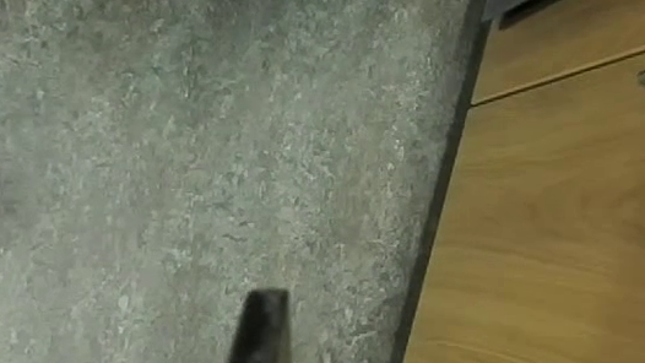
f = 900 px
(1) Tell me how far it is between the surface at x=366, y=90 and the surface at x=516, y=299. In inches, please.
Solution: approximately 17.9 inches
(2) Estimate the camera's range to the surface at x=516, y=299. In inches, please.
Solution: approximately 30.2 inches
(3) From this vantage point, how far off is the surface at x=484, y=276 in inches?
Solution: approximately 33.4 inches
